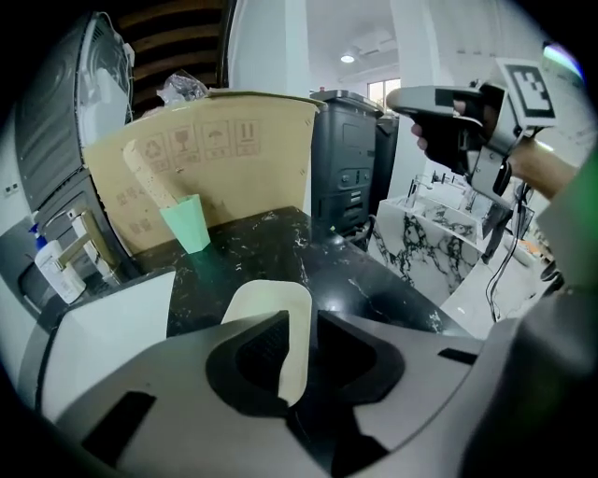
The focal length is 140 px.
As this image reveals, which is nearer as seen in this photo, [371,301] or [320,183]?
[371,301]

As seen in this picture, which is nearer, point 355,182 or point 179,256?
point 179,256

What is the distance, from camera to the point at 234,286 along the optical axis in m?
0.17

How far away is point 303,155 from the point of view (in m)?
0.33

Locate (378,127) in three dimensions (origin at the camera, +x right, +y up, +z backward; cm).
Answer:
(64.5, 92.8, -88.3)

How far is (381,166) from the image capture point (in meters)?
1.01

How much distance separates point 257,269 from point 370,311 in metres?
0.16

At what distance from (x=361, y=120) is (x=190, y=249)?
1024 mm

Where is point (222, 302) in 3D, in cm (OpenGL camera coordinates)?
(-9.3, -7.6, -14.9)

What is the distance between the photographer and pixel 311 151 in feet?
2.45

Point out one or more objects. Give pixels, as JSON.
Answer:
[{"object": "soap dish", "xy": [292, 340]}]

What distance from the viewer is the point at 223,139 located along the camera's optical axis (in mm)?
214

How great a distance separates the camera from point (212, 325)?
12.8cm

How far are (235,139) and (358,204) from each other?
3.088 ft

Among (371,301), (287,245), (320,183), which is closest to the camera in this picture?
(371,301)

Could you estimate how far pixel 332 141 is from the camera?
66.3 cm

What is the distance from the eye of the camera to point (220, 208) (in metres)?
0.29

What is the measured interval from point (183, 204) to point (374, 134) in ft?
3.68
